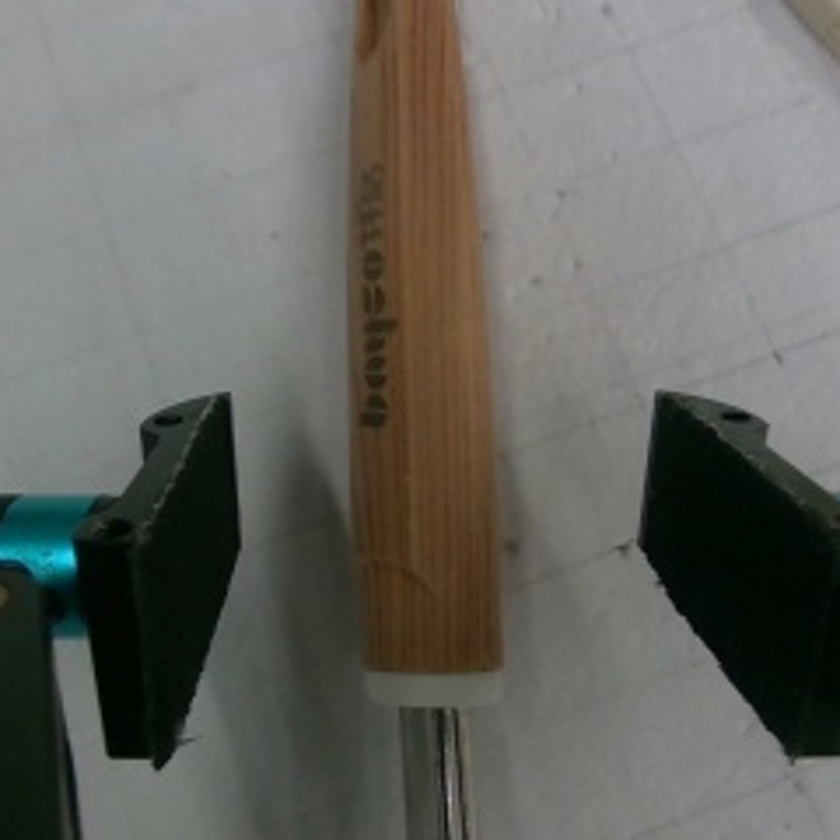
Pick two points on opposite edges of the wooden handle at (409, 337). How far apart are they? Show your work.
Actual size ≈ 1.9 cm
Edges: (351, 339), (484, 335)
Apparent size = √((484 − 351)² + (339 − 335)²) = 133 px
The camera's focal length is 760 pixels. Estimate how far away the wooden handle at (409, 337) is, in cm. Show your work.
Distance = focal length × actual size / apparent size = 760 × 1.9 / 133 = 10.9 cm
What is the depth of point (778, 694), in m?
0.07
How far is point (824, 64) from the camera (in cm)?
13.1
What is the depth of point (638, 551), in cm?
11.8
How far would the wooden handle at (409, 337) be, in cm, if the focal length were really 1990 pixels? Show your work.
Distance = focal length × actual size / apparent size = 1990 × 1.9 / 133 = 28.4 cm
